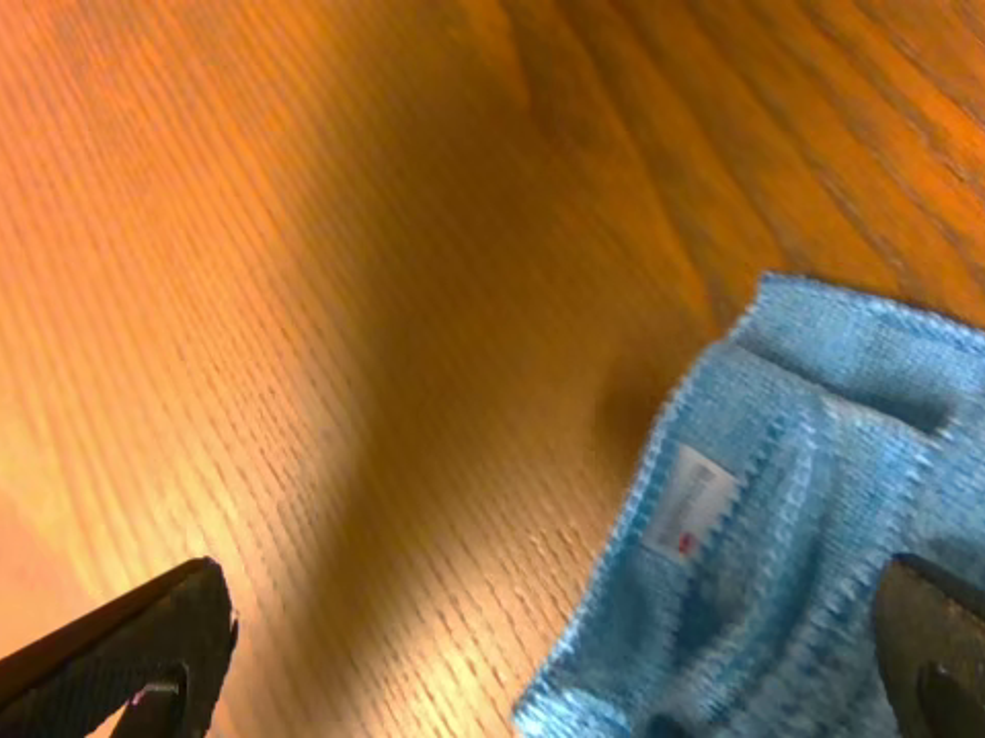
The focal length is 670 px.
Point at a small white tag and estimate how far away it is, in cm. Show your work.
Pixel: (700, 490)
Endpoints: (665, 555), (711, 461)
Span in pixels = √((711 - 665)² + (555 - 461)²) = 105 px
Actual span ≈ 2.2 cm
Distance = focal length × actual span / span in pixels = 670 × 2.2 / 105 = 14.0 cm
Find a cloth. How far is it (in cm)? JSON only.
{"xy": [873, 433], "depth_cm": 13.3}
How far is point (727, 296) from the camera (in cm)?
14.8
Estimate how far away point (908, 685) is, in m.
0.083
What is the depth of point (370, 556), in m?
0.166
